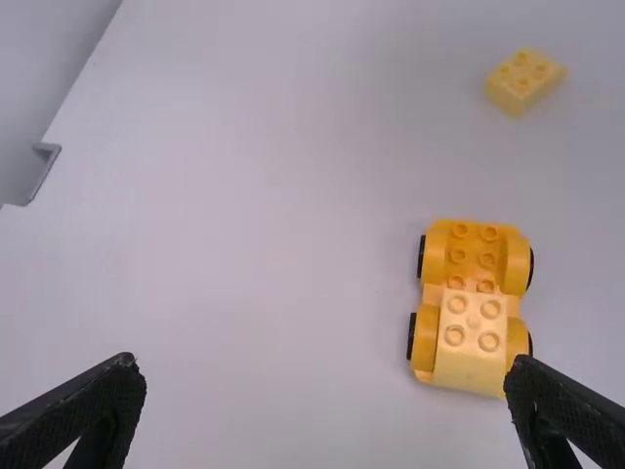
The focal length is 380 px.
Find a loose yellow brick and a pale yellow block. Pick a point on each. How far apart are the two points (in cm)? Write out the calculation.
Loose yellow brick: at (525, 80), depth ≈ 25.4 cm
Pale yellow block: at (471, 337), depth ≈ 18.6 cm
Difference in the image plane ≈ 16.8 cm
Depth difference = 25.4 - 18.6 = 6.8 cm
Distance = √(difference in the image plane² + depth difference²) = √(16.8² + 6.8²) = 18.1 cm
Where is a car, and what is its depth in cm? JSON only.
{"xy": [471, 308], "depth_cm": 19.1}
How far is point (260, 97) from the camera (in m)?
0.327
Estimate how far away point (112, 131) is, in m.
0.351
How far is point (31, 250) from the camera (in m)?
0.317
